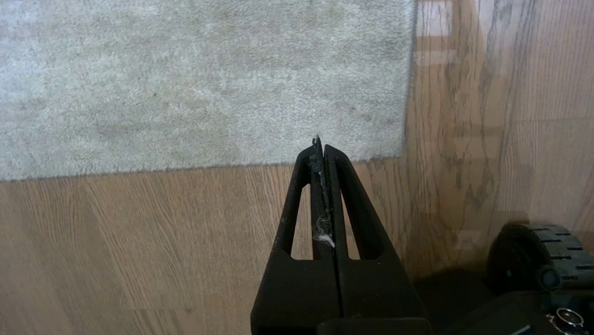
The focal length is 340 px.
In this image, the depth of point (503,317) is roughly 34 centimeters.
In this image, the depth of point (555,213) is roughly 52 centimeters.
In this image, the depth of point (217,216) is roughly 53 centimeters.
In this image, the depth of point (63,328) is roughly 66 centimeters.
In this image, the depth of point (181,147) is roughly 48 centimeters.
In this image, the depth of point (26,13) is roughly 41 centimeters.
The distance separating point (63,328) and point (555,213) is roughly 93 centimeters.
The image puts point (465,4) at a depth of 41 centimeters.
